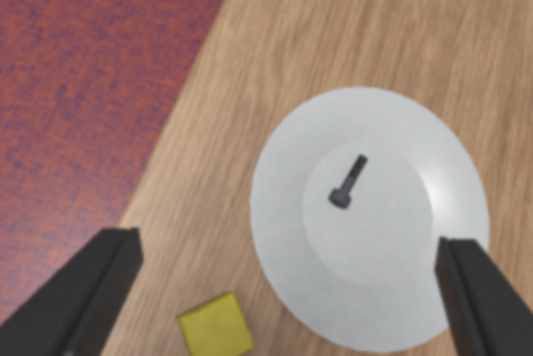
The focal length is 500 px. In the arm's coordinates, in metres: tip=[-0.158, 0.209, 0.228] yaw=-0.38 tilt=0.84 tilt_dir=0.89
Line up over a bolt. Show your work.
Bolt: at (348, 184)
Going straight down, the gripper lands at: (198, 270)
Gap right in the image ≈ 0.093 m
Gap up in the image ≈ 0.060 m
Image right, in the arm's axes = (cos(yaw), sin(yaw)) = (cos(-0.38), sin(-0.38)) = (0.929, -0.371)
Image up, in the arm's axes = (-sin(yaw), cos(yaw)) = (0.371, 0.929)
Move = gap right · image right + gap up · image up = 0.093 · (0.929, -0.371) + 0.060 · (0.371, 0.929) = (0.109, 0.021) m
New position = tip + move = (-0.158, 0.209) + (0.109, 0.021) = (-0.049, 0.230) m
Length of the move = √(0.109² + 0.021²) = 0.111 m
Lined up already (within 0.02 m)? 0.111 ≥ 0.02, so no
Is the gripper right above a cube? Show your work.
Cube: at (215, 333)
Going straight down, the gripper lands at: (198, 270)
Gap right in the image ≈ 0.009 m
Gap up in the image ≈ -0.033 m
Image right, in the arm's axes = (cos(yaw), sin(yaw)) = (cos(-0.38), sin(-0.38)) = (0.929, -0.371)
Image up, in the arm's axes = (-sin(yaw), cos(yaw)) = (0.371, 0.929)
Move = gap right · image right + gap up · image up = 0.009 · (0.929, -0.371) + (-0.033) · (0.371, 0.929) = (-0.004, -0.034) m
New position = tip + move = (-0.158, 0.209) + (-0.004, -0.034) = (-0.162, 0.175) m
Length of the move = √((-0.004)² + (-0.034)²) = 0.034 m
Lined up (within 0.02 m)? 0.034 ≥ 0.02, so no
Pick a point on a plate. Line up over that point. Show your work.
Plate: at (383, 227)
Going straight down, the gripper lands at: (198, 270)
Gap right in the image ≈ 0.124 m
Gap up in the image ≈ 0.034 m
Image right, in the arm's axes = (cos(yaw), sin(yaw)) = (cos(-0.38), sin(-0.38)) = (0.929, -0.371)
Image up, in the arm's axes = (-sin(yaw), cos(yaw)) = (0.371, 0.929)
Move = gap right · image right + gap up · image up = 0.124 · (0.929, -0.371) + 0.034 · (0.371, 0.929) = (0.128, -0.014) m
New position = tip + move = (-0.158, 0.209) + (0.128, -0.014) = (-0.030, 0.195) m
Length of the move = √(0.128² + (-0.014)²) = 0.129 m
Lined up already (within 0.02 m)? 0.129 ≥ 0.02, so no
